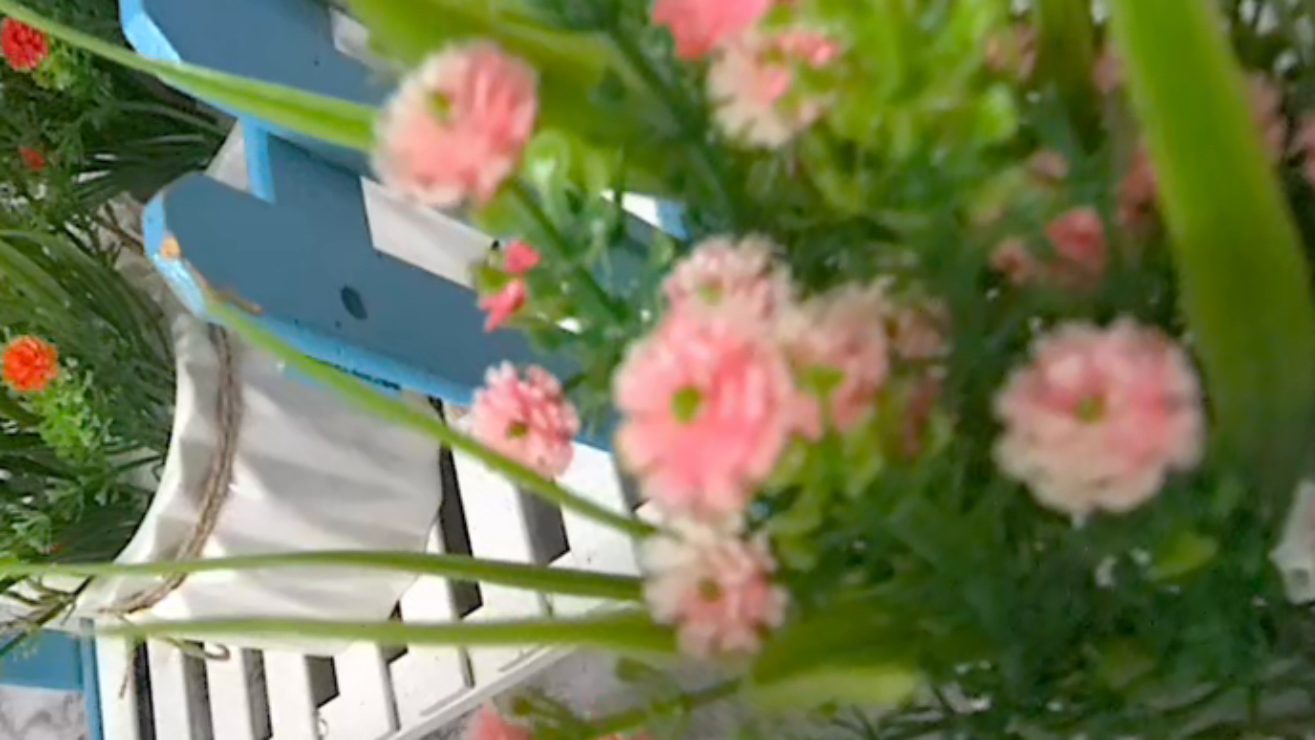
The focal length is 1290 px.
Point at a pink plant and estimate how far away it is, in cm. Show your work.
Position in the image: (1099, 402)
Edge pixels: (1001, 428), (1203, 411)
Span in pixels = sqrt((1203 - 1001)^2 + (428 - 411)^2) = 203 px
Real span: about 1.2 cm
Depth = focal length * real span / span in pixels = 1290 * 1.2 / 203 = 7.6 cm
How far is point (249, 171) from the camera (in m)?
0.206
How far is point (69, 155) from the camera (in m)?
0.292
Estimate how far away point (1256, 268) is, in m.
0.087
